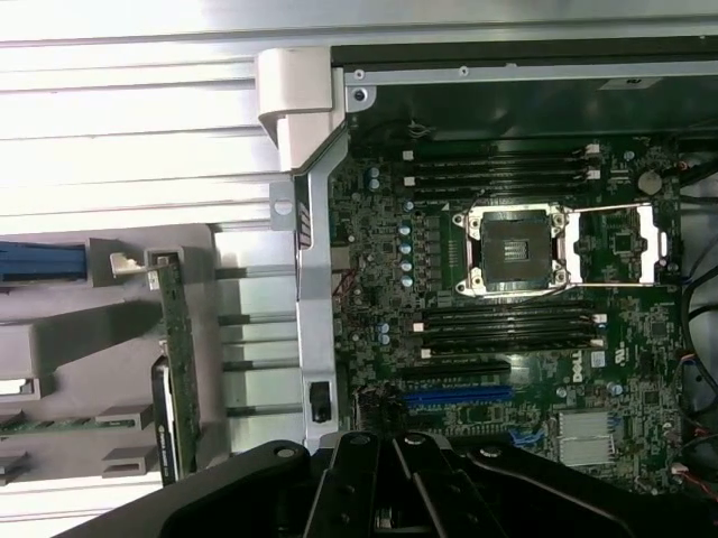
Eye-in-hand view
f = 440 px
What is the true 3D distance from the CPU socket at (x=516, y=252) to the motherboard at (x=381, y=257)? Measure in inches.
Approx. 4.3 inches
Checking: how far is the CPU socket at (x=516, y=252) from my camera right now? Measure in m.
Approx. 0.360 metres
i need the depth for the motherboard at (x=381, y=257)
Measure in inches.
Approx. 14.1 inches
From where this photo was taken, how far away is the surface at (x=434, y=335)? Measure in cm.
Approx. 35.9 centimetres
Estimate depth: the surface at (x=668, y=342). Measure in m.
Approx. 0.369 metres
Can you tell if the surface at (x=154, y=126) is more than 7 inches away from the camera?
Yes
